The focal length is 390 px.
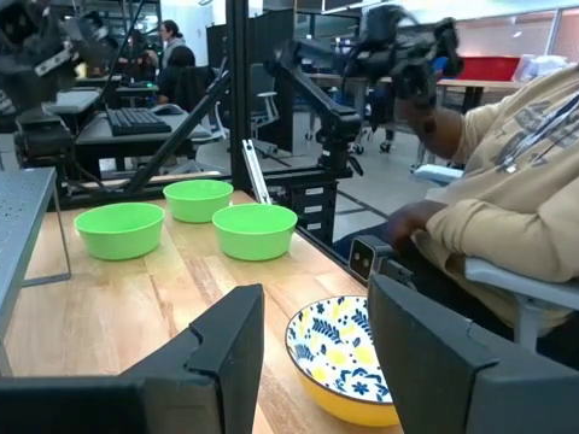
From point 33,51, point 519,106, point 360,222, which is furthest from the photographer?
point 360,222

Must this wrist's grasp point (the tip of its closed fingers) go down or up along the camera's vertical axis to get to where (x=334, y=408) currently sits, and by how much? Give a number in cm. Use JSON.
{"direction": "down", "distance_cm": 11.0}

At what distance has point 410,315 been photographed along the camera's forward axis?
0.079m

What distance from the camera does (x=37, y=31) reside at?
0.488m

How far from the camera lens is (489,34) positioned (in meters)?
3.466

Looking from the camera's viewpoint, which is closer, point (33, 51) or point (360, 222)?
point (33, 51)

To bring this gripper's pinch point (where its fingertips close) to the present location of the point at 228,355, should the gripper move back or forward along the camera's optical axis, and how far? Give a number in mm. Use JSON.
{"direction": "back", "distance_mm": 45}

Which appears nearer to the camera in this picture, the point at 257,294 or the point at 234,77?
the point at 257,294

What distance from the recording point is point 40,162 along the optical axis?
64.2 centimetres

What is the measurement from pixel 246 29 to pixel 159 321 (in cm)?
57.1

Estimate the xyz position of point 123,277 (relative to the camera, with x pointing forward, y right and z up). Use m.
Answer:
(0.469, -0.203, -0.075)

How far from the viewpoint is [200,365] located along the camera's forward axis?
6.0 cm

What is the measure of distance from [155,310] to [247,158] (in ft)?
1.462

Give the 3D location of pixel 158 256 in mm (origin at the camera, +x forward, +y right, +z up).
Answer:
(525, -179, -53)

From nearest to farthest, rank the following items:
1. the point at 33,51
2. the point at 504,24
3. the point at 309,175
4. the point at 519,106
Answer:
the point at 33,51 → the point at 519,106 → the point at 309,175 → the point at 504,24

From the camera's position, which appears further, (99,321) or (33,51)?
(33,51)

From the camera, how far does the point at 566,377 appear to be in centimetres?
4.3

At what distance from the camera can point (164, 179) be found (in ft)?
2.587

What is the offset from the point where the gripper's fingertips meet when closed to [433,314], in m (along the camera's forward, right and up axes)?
(-0.030, 0.023, 0.001)

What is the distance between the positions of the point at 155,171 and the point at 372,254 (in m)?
0.483

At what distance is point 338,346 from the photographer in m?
0.338

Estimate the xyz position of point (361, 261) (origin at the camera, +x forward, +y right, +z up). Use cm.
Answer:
(46.9, 8.5, -5.3)

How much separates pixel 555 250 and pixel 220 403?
0.560 meters

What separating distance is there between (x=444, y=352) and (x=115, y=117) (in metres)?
1.335

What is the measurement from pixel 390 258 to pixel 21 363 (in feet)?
1.244

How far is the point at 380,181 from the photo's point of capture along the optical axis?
3.156 metres

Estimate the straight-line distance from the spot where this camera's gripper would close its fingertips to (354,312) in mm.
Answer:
239
